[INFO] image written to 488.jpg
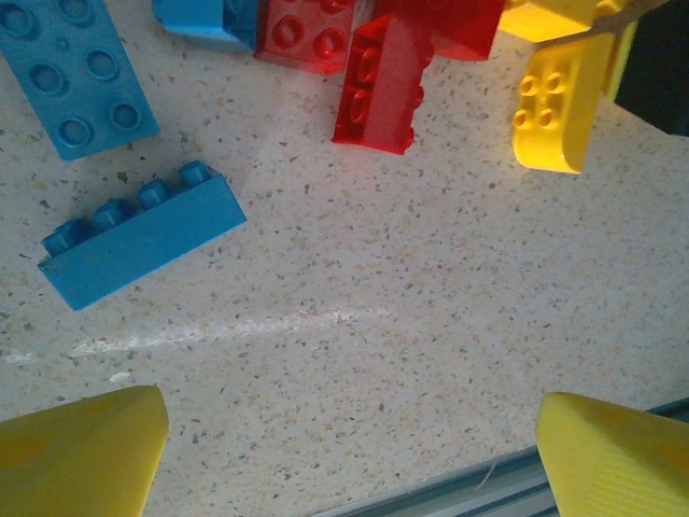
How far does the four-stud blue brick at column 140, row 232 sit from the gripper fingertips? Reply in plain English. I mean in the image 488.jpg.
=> The gap is 9.1 cm.
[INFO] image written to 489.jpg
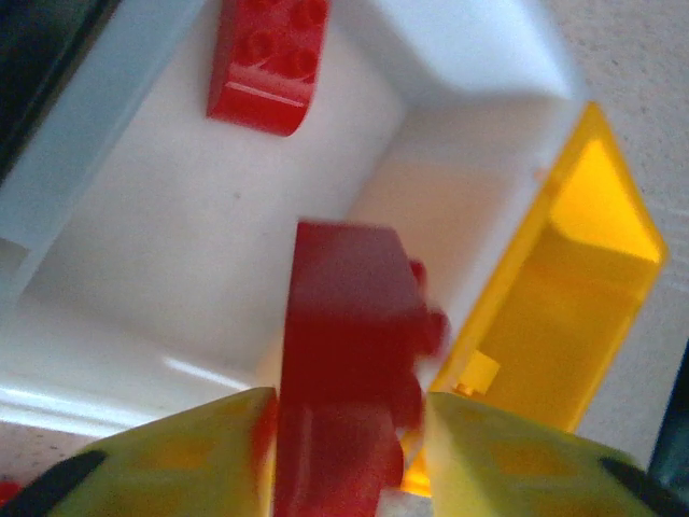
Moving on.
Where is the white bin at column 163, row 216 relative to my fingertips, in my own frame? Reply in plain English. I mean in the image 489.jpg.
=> 6.7 cm to the left, 1.8 cm up and 7.1 cm forward to get there.
